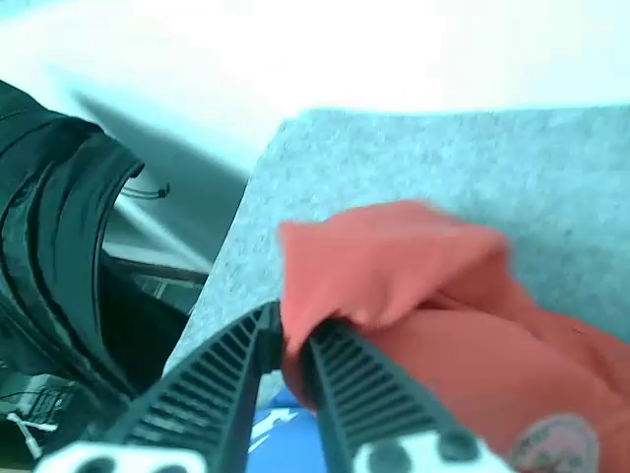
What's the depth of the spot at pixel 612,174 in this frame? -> 34 centimeters.
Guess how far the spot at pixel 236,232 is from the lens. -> 49 centimeters.
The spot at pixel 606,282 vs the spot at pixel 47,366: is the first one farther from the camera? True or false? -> False.
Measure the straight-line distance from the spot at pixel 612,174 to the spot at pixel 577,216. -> 4 centimeters.
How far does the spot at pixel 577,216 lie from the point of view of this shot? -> 34 centimeters.
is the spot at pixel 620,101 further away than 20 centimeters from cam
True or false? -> True.
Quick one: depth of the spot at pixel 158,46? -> 50 centimeters.
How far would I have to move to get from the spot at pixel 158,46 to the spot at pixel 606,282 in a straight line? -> 48 centimeters.
